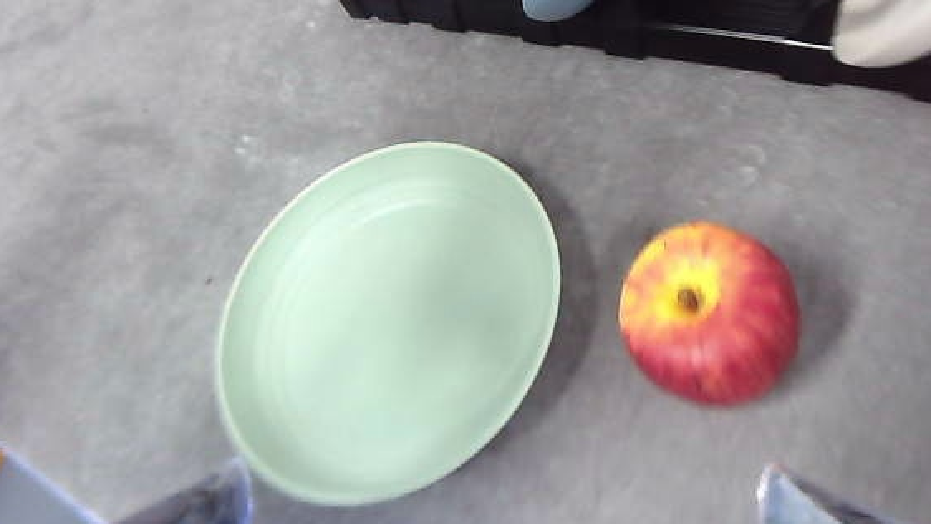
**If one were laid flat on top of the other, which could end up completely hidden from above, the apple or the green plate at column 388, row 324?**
The apple

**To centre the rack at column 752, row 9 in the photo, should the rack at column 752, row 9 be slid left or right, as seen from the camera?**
Left

